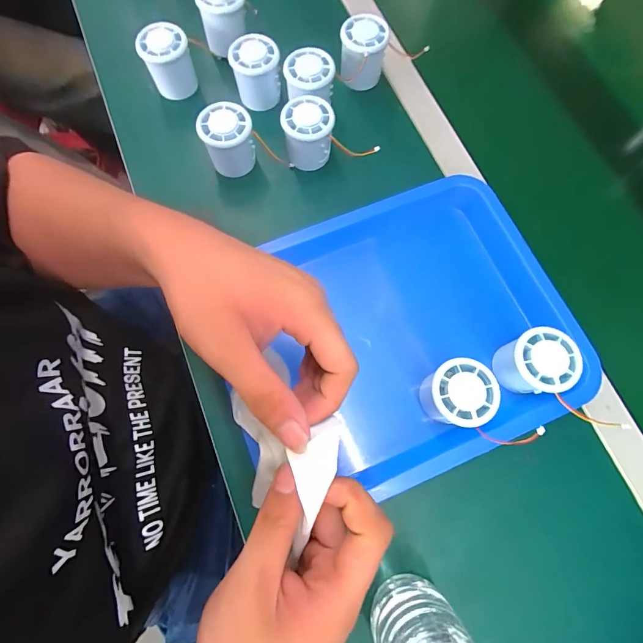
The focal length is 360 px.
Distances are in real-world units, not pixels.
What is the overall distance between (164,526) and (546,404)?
0.361 m

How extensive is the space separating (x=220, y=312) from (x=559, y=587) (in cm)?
35.7

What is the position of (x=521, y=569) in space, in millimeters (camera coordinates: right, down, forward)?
(169, 211, 305)

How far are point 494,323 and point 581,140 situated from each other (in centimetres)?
94.2

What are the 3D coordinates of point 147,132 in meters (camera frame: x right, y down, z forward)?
(-0.268, -0.290, 0.554)

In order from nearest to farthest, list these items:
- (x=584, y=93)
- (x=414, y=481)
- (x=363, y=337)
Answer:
1. (x=414, y=481)
2. (x=363, y=337)
3. (x=584, y=93)

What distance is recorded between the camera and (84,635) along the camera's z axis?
21.3cm

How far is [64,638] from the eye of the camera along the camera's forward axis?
20.0cm

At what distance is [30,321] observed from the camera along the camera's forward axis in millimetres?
246

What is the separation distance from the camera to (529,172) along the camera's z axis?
1.110 meters

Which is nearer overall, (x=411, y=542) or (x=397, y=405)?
(x=411, y=542)

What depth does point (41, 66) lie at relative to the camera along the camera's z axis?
2.426 ft

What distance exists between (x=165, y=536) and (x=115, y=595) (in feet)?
0.241

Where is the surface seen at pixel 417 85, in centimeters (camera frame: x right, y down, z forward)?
(12.6, -30.8, 47.0)

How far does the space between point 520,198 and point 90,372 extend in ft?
4.042

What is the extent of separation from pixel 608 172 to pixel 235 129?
1.027 metres

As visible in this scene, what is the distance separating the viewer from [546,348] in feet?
1.044

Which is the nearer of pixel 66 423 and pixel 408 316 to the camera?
pixel 66 423

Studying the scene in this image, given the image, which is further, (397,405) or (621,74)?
(621,74)

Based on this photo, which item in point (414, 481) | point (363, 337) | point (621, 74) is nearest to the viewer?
point (414, 481)

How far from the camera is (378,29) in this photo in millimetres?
425

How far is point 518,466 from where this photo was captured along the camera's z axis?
336 mm

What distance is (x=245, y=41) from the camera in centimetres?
41.2
